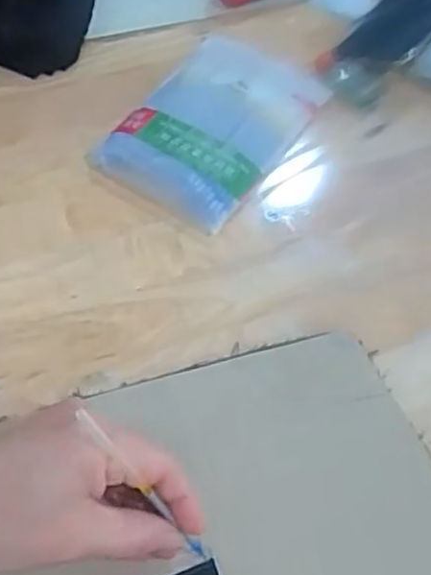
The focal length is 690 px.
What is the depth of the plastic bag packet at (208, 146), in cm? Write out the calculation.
Edge pixels: (276, 57), (151, 200)
Real size: about 14.4 cm
Apparent size = sqrt((276 - 151)^2 + (200 - 57)^2) = 190 px
Depth = focal length * real size / apparent size = 690 * 14.4 / 190 = 52.3 cm
